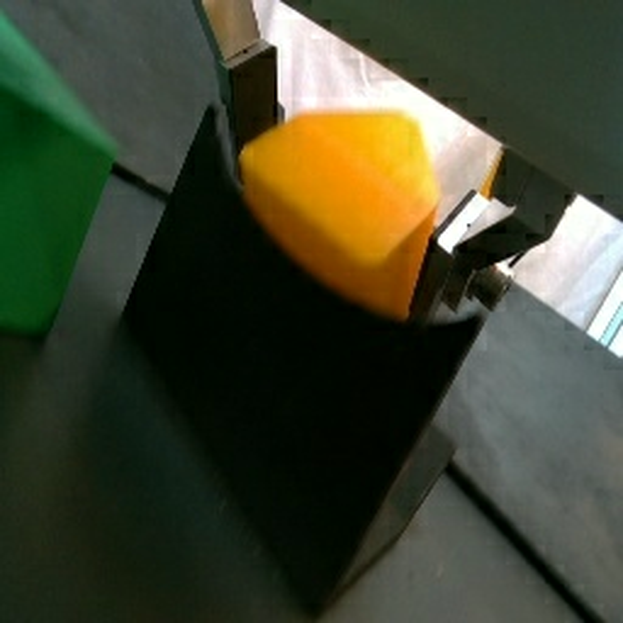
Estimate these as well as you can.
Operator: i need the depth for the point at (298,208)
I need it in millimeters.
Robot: 119
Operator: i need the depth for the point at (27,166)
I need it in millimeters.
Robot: 96
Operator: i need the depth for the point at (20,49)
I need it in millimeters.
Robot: 137
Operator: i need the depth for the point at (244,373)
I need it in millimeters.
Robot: 124
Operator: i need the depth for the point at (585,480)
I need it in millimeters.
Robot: 289
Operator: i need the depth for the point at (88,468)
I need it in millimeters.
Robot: 92
